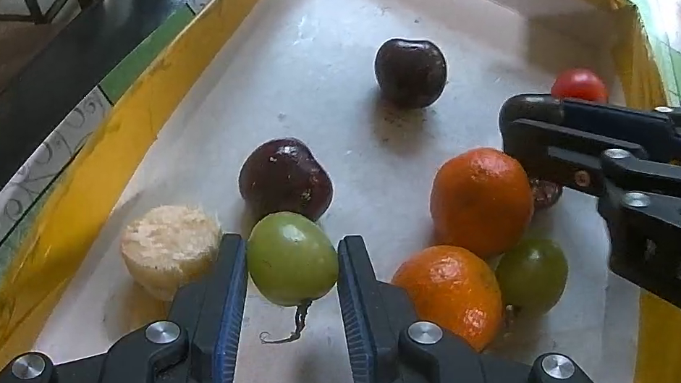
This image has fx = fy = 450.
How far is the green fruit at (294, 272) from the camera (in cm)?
11.8
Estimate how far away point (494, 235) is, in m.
0.130
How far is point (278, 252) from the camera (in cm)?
11.3
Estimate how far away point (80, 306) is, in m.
0.123
